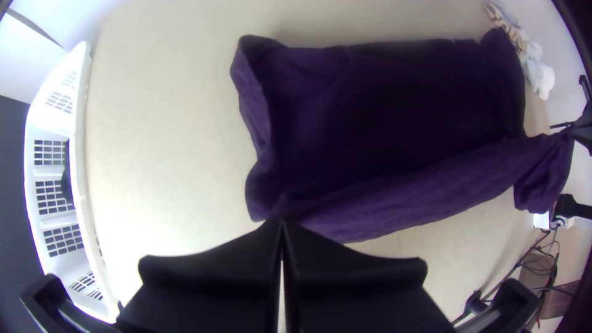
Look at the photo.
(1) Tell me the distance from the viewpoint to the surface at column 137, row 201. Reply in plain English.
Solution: The range from the camera to the surface at column 137, row 201 is 23.1 cm.
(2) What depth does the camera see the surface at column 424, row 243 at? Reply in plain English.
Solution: The surface at column 424, row 243 appears at a camera distance of 22.3 cm.
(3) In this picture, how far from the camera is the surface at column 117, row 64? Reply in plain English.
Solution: The distance from the camera to the surface at column 117, row 64 is 23.8 cm.
